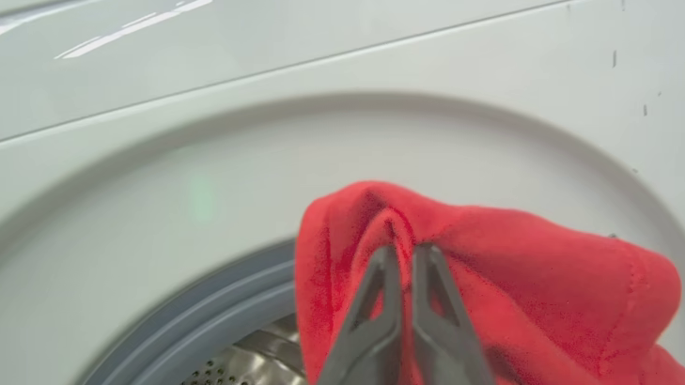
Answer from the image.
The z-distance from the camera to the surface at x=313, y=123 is 202 millimetres.
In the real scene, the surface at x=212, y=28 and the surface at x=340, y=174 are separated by 75 millimetres, point to point.
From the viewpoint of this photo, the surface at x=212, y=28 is 184 millimetres away.
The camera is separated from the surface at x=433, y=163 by 218 millimetres.
